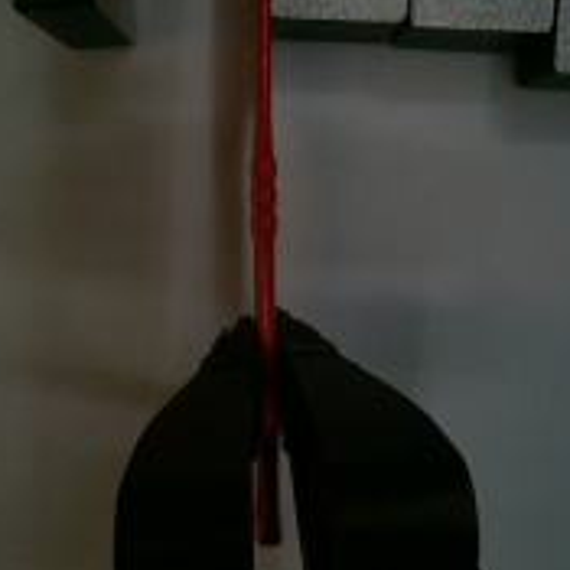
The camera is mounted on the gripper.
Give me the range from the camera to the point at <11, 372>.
Looking through the camera, the point at <11, 372> is about 16 cm away.
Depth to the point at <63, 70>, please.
The point at <63, 70> sits 15 cm from the camera.
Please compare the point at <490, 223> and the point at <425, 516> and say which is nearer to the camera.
Of the point at <425, 516> and the point at <490, 223>, the one nearer the lens is the point at <425, 516>.
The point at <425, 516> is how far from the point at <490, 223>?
From the point at <490, 223> to the point at <425, 516> it is 10 cm.
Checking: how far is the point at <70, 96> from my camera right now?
Along the camera's viewing axis, the point at <70, 96> is 15 cm out.
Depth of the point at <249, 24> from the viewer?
The depth of the point at <249, 24> is 15 cm.
